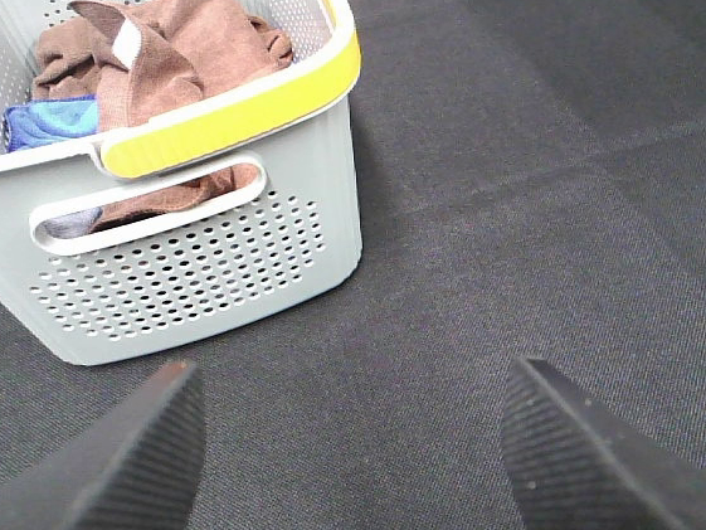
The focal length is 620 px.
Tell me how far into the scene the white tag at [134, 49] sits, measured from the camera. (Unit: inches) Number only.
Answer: 18.7
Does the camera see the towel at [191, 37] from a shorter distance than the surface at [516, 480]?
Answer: no
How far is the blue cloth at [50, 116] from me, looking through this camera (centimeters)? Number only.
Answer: 48.8
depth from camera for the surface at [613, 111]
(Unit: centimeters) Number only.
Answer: 54.4
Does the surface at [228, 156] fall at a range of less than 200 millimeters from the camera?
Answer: no
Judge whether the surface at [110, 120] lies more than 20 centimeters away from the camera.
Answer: yes
